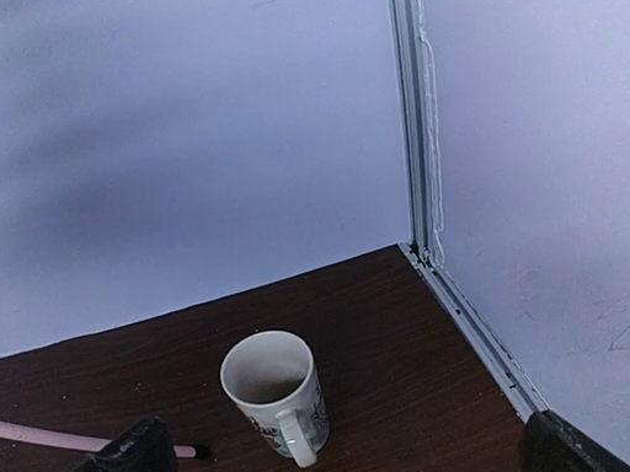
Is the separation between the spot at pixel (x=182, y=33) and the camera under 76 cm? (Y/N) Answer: Y.
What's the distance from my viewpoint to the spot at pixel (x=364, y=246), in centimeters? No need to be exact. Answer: 71 cm.
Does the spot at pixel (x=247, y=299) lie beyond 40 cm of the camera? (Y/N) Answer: Y.
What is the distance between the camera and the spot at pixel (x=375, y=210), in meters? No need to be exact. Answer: 0.68 m.
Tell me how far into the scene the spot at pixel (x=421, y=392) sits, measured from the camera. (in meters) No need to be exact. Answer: 0.47 m.
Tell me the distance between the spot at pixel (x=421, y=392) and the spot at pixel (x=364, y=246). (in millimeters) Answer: 298 mm.
